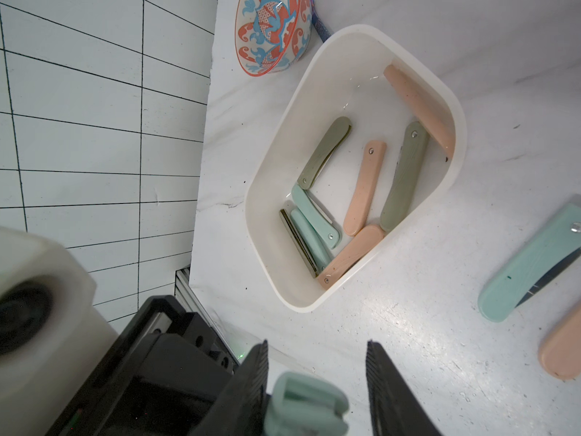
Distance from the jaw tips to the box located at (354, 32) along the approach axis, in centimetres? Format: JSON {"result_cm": 17.8}
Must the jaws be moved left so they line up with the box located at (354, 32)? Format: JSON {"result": false}
